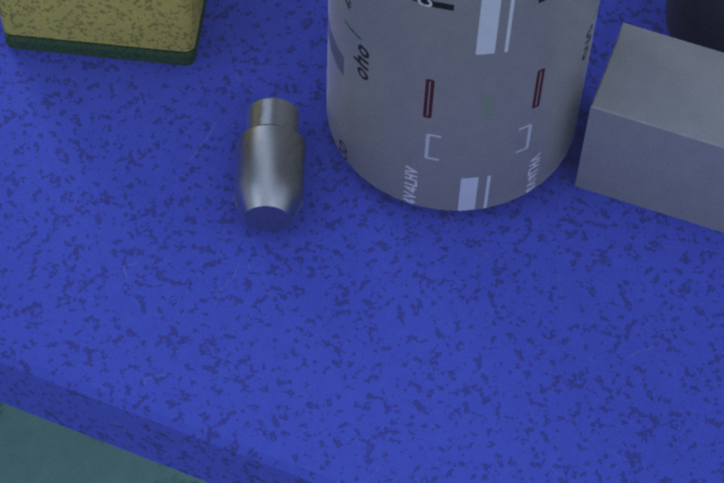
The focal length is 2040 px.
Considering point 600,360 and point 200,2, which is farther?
point 200,2

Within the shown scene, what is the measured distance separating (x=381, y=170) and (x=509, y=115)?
4.9 cm

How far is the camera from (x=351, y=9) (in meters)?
0.548

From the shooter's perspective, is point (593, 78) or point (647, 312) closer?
point (647, 312)

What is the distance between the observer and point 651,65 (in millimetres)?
586

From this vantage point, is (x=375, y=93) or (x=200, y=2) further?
(x=200, y=2)

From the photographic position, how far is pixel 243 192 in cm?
58.8

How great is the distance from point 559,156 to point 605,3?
2.85 inches

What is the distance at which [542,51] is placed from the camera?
1.785 feet

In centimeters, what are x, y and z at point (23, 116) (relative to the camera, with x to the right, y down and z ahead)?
(-10.3, -3.8, 62.1)

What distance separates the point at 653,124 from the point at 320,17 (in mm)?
124

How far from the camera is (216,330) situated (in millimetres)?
582

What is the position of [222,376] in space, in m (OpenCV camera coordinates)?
(-0.039, 0.038, 0.574)

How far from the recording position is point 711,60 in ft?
1.928

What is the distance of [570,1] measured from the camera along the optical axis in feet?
1.749

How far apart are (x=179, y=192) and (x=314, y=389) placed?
7.8 centimetres

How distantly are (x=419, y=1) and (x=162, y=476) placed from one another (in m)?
1.031

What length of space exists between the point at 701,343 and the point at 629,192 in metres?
0.052

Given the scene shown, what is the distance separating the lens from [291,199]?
1.930 ft

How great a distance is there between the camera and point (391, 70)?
55.3cm

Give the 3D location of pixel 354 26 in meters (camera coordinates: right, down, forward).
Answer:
(-0.002, -0.058, 0.552)
